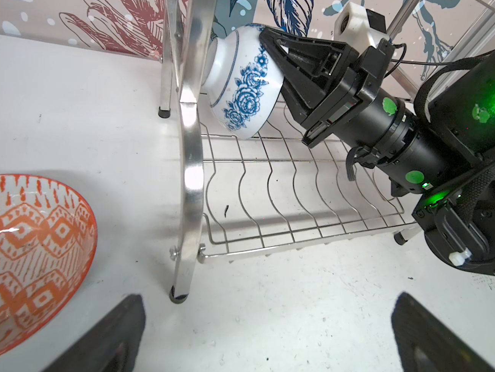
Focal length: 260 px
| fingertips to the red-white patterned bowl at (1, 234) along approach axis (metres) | 0.096 |
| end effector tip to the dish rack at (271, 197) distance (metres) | 0.247 |
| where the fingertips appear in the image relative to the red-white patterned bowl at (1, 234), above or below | below |
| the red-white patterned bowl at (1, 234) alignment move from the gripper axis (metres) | 0.206 to the left and 0.052 down |
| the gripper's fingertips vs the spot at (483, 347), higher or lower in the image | higher |
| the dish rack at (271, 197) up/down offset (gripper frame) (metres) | 0.109 down |
